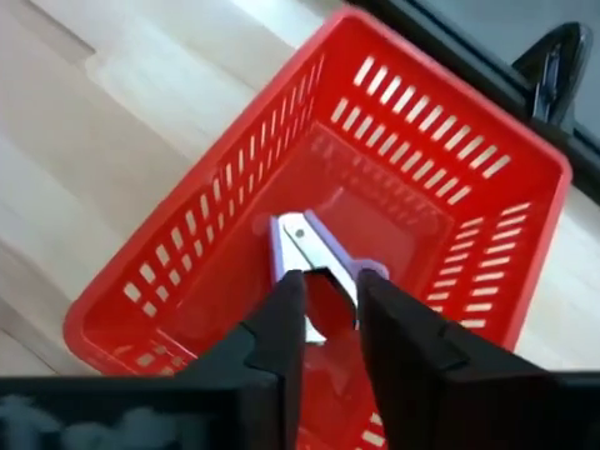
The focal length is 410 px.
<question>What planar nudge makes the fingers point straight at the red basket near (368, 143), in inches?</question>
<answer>Right by 0.9 in, then up by 0.9 in.</answer>
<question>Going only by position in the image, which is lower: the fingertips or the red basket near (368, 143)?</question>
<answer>The fingertips.</answer>
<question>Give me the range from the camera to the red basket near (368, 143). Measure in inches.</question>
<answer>7.9 in.</answer>
